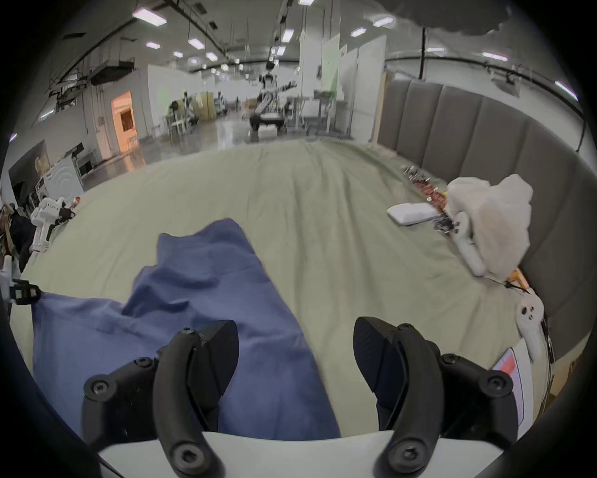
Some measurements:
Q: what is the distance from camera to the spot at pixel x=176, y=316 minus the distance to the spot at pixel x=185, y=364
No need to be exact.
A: Approx. 11 centimetres.
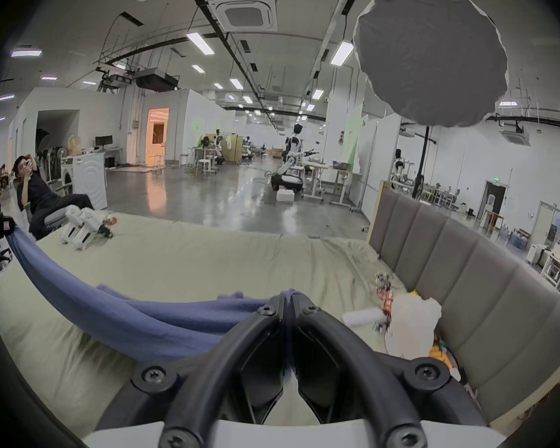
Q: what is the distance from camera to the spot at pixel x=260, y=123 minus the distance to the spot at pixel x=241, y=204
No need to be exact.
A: Approx. 354 centimetres.
